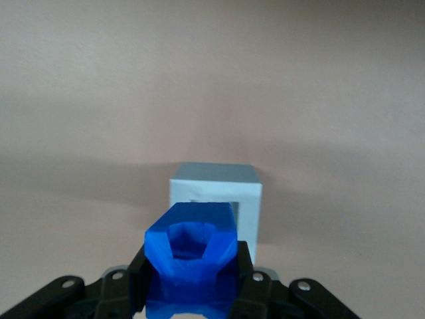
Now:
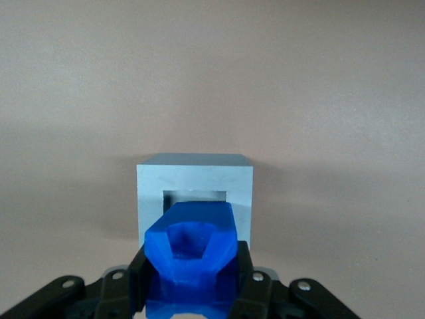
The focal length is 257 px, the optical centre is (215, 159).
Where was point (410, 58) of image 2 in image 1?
[400, 85]
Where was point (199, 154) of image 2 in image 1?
[216, 164]
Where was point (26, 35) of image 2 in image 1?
[73, 63]
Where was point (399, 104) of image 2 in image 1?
[389, 123]
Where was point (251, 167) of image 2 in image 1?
[259, 183]
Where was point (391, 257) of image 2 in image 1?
[374, 251]
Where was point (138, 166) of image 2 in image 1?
[170, 180]
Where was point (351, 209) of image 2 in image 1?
[342, 210]
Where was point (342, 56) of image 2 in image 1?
[341, 82]
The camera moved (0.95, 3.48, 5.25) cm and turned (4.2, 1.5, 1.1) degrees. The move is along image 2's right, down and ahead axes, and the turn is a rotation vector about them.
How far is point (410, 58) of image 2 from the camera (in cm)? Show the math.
Same point in image 1: (400, 85)
Lens distortion: small
With the camera's turn undone = (400, 85) rotated by (-4.2, -1.5, -1.1) degrees = (386, 103)
Disparity in y = 103 - 58 = 45 px
Pixels from centre = 103 - 159 = -56 px
Depth = (focal length · move down - pixels from centre · move ahead) / disparity = (257 · 3.48 - (-56) · 5.25) / 45 = (894.36 - (-294)) / 45 = 1188.36 / 45 = 26.4 cm
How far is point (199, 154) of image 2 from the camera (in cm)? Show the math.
Same point in image 1: (216, 164)
Lens distortion: small
With the camera's turn undone = (216, 164) rotated by (-4.2, -1.5, -1.1) degrees = (210, 183)
Disparity in y = 183 - 154 = 29 px
Pixels from centre = 183 - 159 = 24 px
Depth = (focal length · move down - pixels from centre · move ahead) / disparity = (257 · 3.48 - 24 · 5.25) / 29 = (894.36 - 126) / 29 = 768.36 / 29 = 26.5 cm
